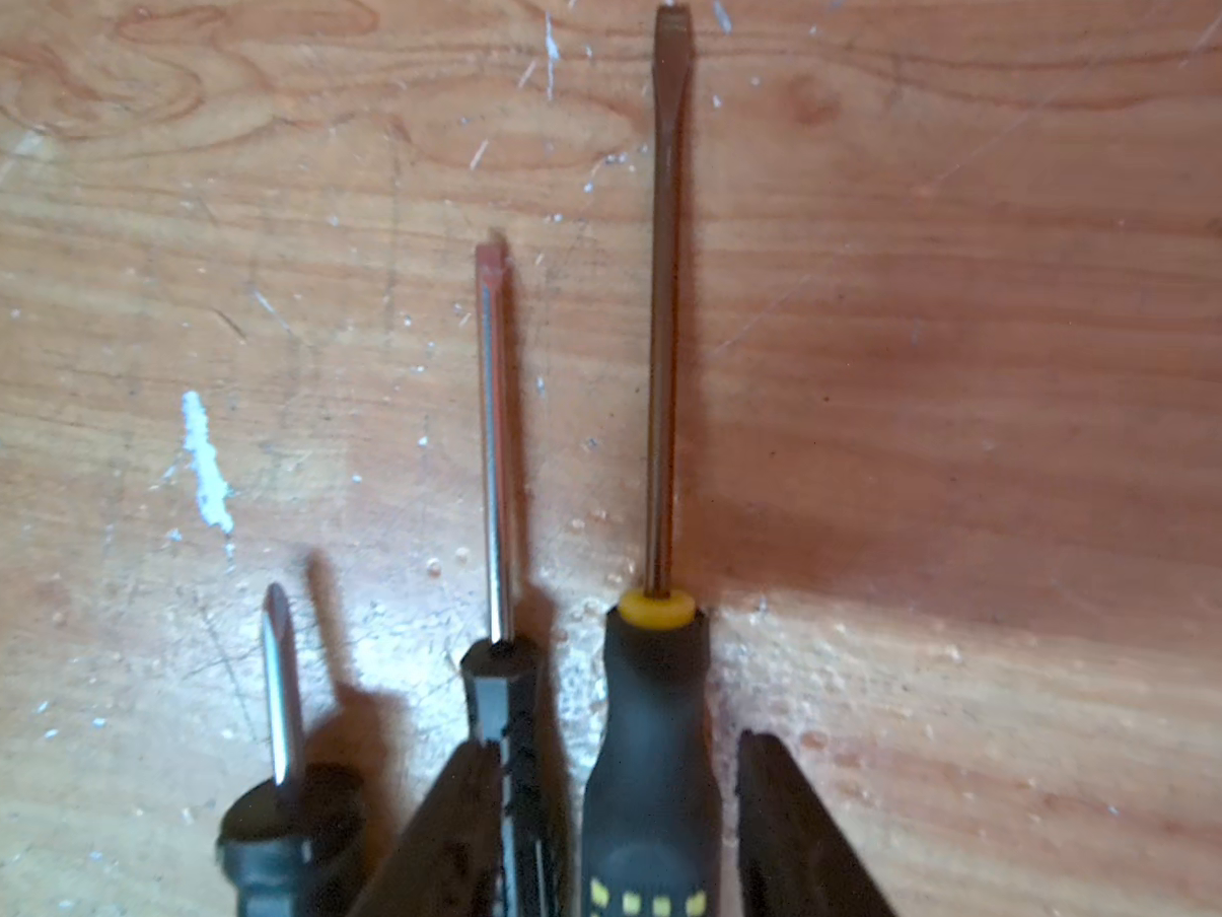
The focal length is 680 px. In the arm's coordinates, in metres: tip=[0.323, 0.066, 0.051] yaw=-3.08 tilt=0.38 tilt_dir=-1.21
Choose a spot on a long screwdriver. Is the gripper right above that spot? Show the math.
Long screwdriver: pixel (648, 849)
Going straight down, the gripper lands at: (637, 702)
Gap right in the image ≈ 0.003 m
Gap up in the image ≈ -0.021 m
Image right, in the arm's axes = (cos(yaw), sin(yaw)) = (cos(-3.08), sin(-3.08)) = (-0.998, -0.062)
Image up, in the arm's axes = (-sin(yaw), cos(yaw)) = (0.062, -0.998)
Move = gap right × image right + gap up × image up = 0.003 × (-0.998, -0.062) + (-0.021) × (0.062, -0.998) = (-0.004, 0.021) m
Goal = tip + move = (0.323, 0.066) + (-0.004, 0.021) = (0.319, 0.087) m
Length of the move = √((-0.004)² + 0.021²) = 0.021 m
Lined up (within 0.02 m)? 0.021 ≥ 0.02, so no
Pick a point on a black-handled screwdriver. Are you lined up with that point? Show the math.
Black-handled screwdriver: pixel (289, 828)
Going straight down, the gripper lands at: (637, 702)
Gap right in the image ≈ -0.063 m
Gap up in the image ≈ -0.026 m
Image right, in the arm's axes = (cos(yaw), sin(yaw)) = (cos(-3.08), sin(-3.08)) = (-0.998, -0.062)
Image up, in the arm's axes = (-sin(yaw), cos(yaw)) = (0.062, -0.998)
Move = gap right × image right + gap up × image up = -0.063 × (-0.998, -0.062) + (-0.026) × (0.062, -0.998) = (0.061, 0.030) m
Goal = tip + move = (0.323, 0.066) + (0.061, 0.030) = (0.384, 0.096) m
Length of the move = √(0.061² + 0.030²) = 0.068 m
Lined up (within 0.02 m)? 0.068 ≥ 0.02, so no
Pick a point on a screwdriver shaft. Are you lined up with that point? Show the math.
Screwdriver shaft: pixel (492, 249)
Going straight down, the gripper lands at: (637, 702)
Gap right in the image ≈ -0.029 m
Gap up in the image ≈ 0.072 m
Image right, in the arm's axes = (cos(yaw), sin(yaw)) = (cos(-3.08), sin(-3.08)) = (-0.998, -0.062)
Image up, in the arm's axes = (-sin(yaw), cos(yaw)) = (0.062, -0.998)
Move = gap right × image right + gap up × image up = -0.029 × (-0.998, -0.062) + 0.072 × (0.062, -0.998) = (0.033, -0.070) m
Goal = tip + move = (0.323, 0.066) + (0.033, -0.070) = (0.356, -0.004) m
Length of the move = √(0.033² + (-0.070)²) = 0.077 m
Lined up (within 0.02 m)? 0.077 ≥ 0.02, so no
